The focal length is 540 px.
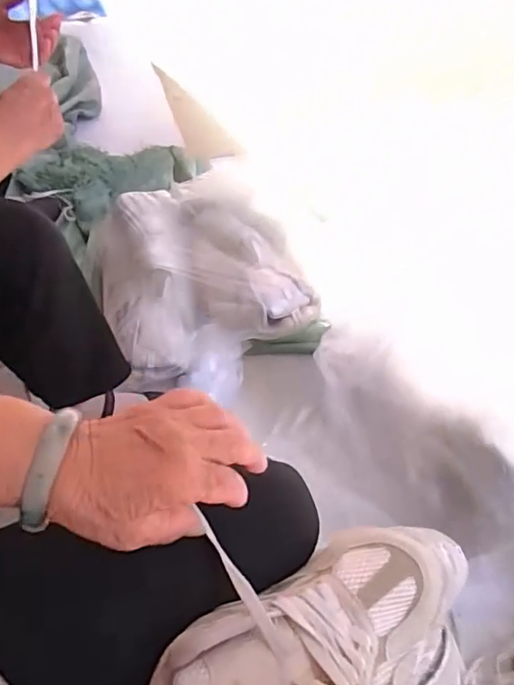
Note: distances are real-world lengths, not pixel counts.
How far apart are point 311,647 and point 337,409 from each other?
1.599 feet

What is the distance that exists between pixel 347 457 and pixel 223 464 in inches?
18.41

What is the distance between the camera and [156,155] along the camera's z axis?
1.278 metres

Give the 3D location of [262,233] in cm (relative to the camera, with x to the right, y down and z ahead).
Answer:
(1.0, -19.4, 95.8)

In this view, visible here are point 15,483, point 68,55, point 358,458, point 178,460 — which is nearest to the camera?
point 15,483

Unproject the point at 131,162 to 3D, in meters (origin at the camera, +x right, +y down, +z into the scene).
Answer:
(-0.287, -0.412, 1.239)

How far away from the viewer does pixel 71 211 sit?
1160 millimetres

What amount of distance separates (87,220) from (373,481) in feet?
2.633

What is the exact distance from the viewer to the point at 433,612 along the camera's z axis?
0.381m

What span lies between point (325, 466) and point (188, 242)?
0.448m

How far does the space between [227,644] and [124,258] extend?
738mm

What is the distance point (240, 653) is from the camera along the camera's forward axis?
322 millimetres

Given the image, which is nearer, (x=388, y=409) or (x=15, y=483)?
(x=15, y=483)

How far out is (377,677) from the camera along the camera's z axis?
34.5 centimetres

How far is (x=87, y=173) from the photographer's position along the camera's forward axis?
1.196 meters

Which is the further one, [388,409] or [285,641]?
[388,409]

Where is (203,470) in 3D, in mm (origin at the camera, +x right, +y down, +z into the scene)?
(-30, 72, 309)

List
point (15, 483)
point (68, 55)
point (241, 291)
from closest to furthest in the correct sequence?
1. point (15, 483)
2. point (241, 291)
3. point (68, 55)

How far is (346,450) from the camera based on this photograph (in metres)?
0.768

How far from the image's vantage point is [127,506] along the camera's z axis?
0.948 ft

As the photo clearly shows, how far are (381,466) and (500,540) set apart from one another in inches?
6.48

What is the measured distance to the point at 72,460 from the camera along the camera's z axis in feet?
0.932

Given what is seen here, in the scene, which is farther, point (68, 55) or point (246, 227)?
point (68, 55)
